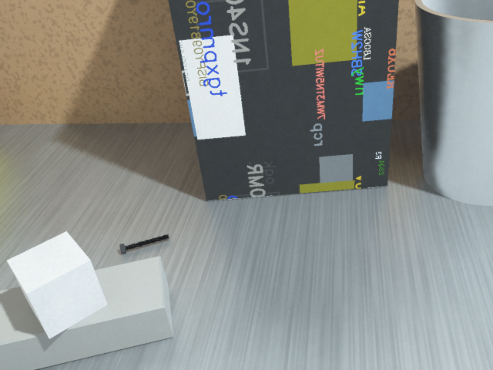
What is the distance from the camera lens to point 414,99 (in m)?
0.325

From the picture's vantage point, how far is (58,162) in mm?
339

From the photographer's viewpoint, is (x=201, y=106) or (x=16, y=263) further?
(x=201, y=106)

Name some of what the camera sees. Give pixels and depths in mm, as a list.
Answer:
- bolt (143, 243): 251 mm

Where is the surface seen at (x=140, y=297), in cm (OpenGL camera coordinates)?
(-4.2, -4.5, -19.7)

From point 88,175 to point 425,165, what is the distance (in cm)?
20.7

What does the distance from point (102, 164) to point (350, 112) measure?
171 millimetres

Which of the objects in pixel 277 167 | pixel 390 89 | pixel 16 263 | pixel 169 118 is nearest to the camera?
pixel 16 263

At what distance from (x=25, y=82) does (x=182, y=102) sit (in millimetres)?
125

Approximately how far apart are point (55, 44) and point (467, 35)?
27.5cm

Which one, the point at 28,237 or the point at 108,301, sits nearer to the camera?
the point at 108,301

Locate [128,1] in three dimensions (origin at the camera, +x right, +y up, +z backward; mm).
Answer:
(-78, 121, -324)

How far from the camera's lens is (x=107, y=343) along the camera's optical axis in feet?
0.644

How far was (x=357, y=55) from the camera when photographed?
231mm

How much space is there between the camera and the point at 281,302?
8.34 inches

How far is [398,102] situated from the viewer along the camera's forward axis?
1.075ft

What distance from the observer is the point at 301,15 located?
0.221 meters

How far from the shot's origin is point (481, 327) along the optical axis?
19.0 centimetres
